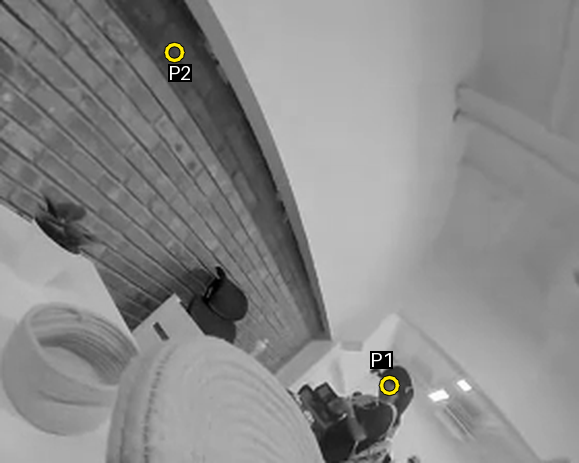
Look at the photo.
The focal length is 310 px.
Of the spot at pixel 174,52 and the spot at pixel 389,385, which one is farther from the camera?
the spot at pixel 389,385
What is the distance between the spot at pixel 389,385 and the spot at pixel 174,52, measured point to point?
approx. 2.25 m
